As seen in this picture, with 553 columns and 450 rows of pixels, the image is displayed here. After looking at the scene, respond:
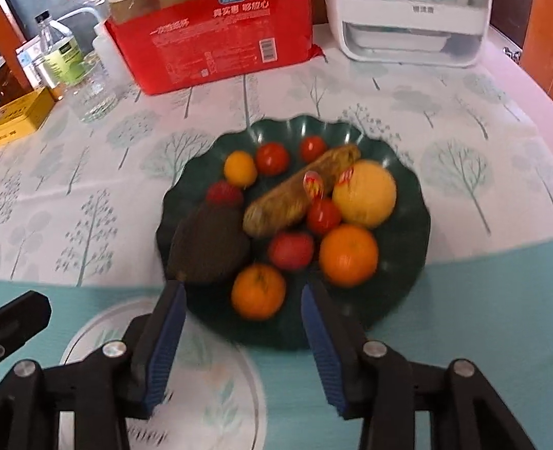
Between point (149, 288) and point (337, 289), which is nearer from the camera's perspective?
point (337, 289)

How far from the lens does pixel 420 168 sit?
0.304 metres

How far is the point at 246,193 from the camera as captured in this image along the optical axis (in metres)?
0.303

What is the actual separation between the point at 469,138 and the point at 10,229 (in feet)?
2.056

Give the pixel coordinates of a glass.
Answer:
(93, 95)

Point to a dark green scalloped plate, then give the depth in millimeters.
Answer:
[398, 249], 241 millimeters

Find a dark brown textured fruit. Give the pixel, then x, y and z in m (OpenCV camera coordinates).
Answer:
(209, 247), at (-0.049, 0.016, 0.225)

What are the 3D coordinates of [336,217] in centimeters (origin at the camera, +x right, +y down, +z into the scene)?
(4.8, -0.5, 24.5)

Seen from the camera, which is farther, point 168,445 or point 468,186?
point 468,186

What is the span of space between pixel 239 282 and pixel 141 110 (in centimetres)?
34.5

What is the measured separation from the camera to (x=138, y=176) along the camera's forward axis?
34.7 centimetres

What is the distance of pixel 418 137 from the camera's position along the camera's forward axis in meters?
0.327

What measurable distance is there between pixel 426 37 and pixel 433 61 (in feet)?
0.151

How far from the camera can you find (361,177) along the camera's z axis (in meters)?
0.242

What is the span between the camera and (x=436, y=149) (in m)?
0.316

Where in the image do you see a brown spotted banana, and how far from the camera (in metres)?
(294, 195), 0.245 metres

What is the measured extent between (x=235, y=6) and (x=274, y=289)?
1.138 feet

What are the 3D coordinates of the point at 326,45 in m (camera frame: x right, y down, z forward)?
(0.090, -0.298, 0.462)

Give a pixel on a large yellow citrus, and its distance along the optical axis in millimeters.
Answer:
[366,193], 239 millimeters

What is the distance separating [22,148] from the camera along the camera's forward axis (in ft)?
1.450

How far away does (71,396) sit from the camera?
6.2 centimetres

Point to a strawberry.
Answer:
(223, 194)

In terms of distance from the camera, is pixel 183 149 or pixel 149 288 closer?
pixel 149 288
